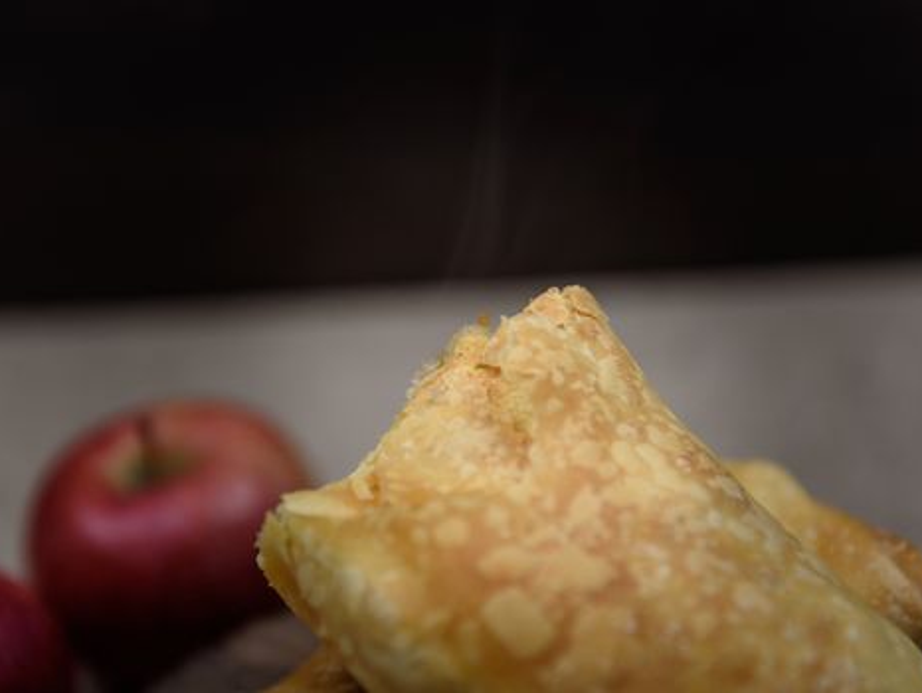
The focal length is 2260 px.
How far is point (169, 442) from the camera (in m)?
0.594
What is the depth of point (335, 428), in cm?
75.4
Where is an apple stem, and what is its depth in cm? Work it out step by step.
Location: (153, 454)
Edges: (143, 414), (159, 482)
Apparent size = √((159 - 143)² + (482 - 414)²) = 70 px
Actual size ≈ 1.8 cm
Distance from the camera = focal length × actual size / apparent size = 2260 × 1.8 / 70 = 58.1 cm
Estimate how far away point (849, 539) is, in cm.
44.3
